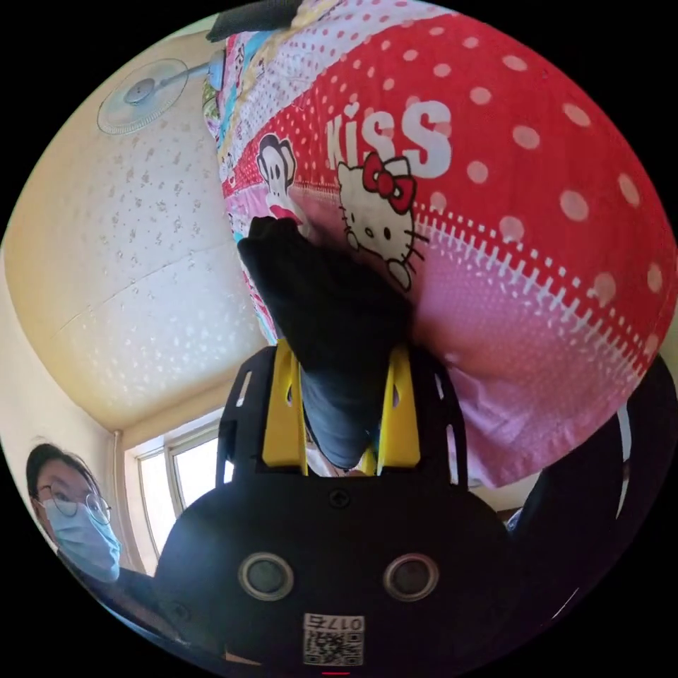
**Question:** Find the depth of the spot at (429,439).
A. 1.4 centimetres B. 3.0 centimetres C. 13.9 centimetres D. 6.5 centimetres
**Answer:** D

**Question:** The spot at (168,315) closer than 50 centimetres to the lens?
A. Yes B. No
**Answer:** B

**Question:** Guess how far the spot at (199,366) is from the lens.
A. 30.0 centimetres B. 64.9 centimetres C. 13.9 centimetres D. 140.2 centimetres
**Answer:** D

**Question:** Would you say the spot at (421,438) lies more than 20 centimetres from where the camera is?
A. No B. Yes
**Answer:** A

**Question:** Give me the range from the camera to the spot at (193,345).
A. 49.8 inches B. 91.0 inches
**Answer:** A

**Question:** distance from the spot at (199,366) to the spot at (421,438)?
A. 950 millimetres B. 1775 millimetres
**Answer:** B

